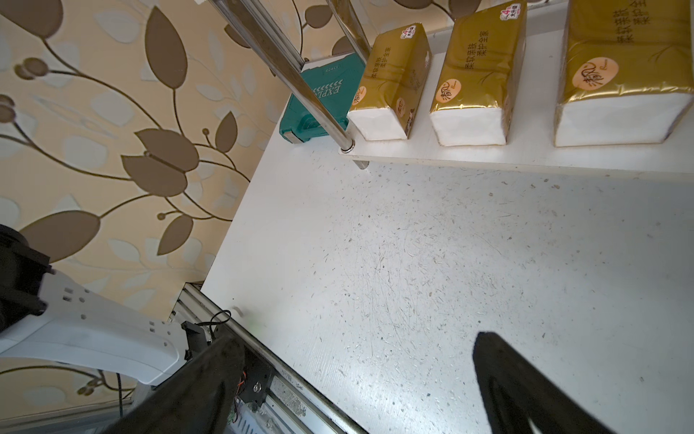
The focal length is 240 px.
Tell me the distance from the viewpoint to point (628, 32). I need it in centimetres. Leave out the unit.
21.5
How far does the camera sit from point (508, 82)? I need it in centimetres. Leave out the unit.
27.4
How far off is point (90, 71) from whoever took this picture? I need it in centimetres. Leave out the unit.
47.3
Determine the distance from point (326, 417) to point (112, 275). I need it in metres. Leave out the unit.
0.565
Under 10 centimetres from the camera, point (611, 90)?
no
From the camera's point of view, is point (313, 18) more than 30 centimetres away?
yes
